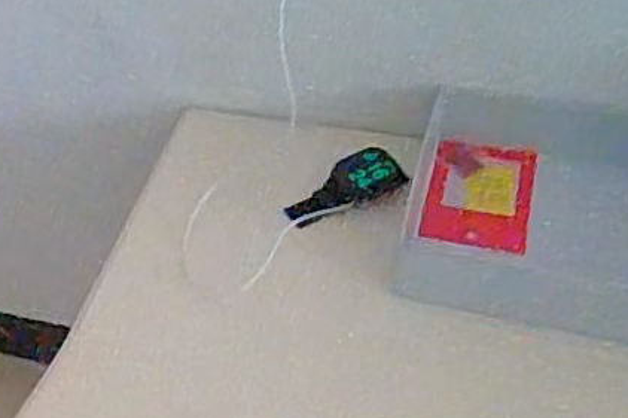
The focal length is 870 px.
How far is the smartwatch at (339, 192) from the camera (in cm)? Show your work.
Edge pixels: (284, 212), (400, 166)
Real size ≈ 9.3 cm
Size in pixels = √((400 - 284)² + (212 - 166)²) = 125 px
Depth = focal length · real size / size in pixels = 870 · 9.3 / 125 = 64.7 cm
